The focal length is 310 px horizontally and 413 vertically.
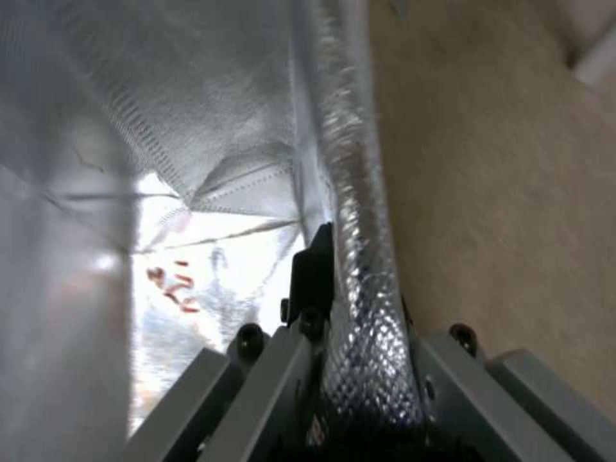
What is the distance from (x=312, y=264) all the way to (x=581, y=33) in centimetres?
61.0

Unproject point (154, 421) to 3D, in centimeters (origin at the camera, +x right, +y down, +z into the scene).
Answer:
(-3.4, 3.1, 6.8)

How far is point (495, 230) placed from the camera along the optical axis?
359 mm

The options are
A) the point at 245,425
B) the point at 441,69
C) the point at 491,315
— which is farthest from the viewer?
the point at 441,69

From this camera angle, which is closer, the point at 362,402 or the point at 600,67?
the point at 362,402

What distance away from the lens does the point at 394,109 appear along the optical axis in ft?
1.29

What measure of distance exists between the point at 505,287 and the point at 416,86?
21.5cm

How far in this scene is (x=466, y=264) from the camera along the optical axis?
1.143ft

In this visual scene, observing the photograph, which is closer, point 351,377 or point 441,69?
point 351,377

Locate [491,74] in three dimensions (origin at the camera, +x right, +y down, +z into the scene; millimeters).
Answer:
(257, -167, 433)

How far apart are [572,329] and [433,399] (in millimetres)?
363

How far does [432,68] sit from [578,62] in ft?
0.78

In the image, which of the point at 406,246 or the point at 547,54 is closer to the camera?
the point at 406,246

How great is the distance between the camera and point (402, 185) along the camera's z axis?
366mm

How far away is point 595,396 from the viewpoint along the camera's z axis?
321mm

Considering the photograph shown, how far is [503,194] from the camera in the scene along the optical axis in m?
0.37

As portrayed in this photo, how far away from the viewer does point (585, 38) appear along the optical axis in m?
0.48

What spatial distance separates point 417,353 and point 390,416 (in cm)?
1.6

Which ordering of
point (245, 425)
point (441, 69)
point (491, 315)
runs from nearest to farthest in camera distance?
point (245, 425) < point (491, 315) < point (441, 69)

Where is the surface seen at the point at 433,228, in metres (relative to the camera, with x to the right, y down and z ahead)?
(0.144, -0.003, 0.357)

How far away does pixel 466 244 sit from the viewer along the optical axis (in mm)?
353

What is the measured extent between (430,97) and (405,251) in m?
0.16

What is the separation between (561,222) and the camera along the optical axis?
14.51 inches
